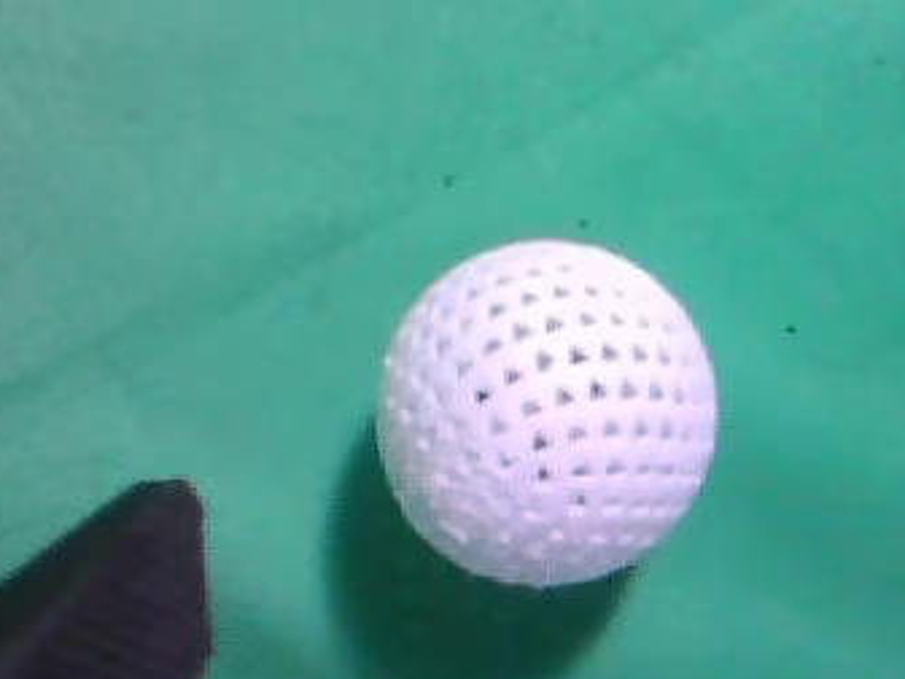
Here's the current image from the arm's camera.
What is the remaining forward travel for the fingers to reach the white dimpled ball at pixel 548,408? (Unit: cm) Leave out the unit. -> 2.1
